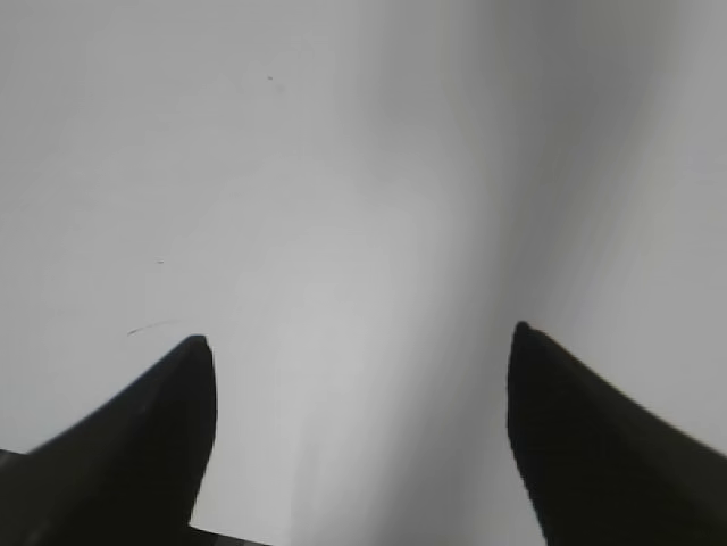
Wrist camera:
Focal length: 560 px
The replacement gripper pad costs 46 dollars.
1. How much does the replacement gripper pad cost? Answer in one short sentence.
The replacement gripper pad costs 46 dollars.
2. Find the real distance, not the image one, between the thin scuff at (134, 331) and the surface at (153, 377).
250 millimetres
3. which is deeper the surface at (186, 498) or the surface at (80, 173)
The surface at (80, 173)
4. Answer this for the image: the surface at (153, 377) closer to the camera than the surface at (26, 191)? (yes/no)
Yes
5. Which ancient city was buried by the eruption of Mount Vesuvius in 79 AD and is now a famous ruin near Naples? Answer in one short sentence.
The city was Pompeii.
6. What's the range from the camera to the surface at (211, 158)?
300 millimetres
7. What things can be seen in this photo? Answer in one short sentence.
The photo shows a pale grey surface with a few small dark marks, and two dark gripper fingers.
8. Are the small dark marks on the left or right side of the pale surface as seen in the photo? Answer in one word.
Left
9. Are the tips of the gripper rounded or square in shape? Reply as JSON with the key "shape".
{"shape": "rounded"}
